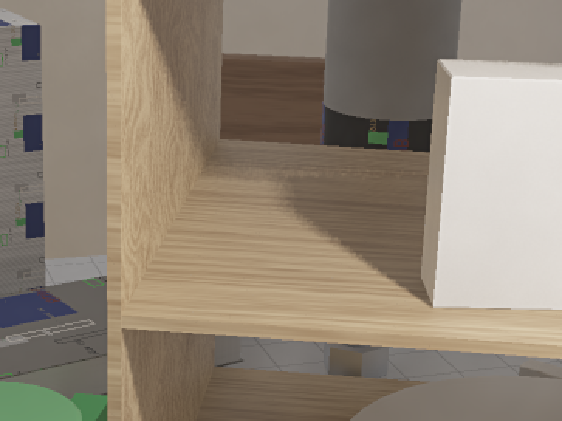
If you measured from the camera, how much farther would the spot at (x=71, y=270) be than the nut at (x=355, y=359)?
around 18.4 cm
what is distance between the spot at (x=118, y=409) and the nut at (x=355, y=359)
around 32.6 cm
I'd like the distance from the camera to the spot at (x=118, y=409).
around 56.4 cm
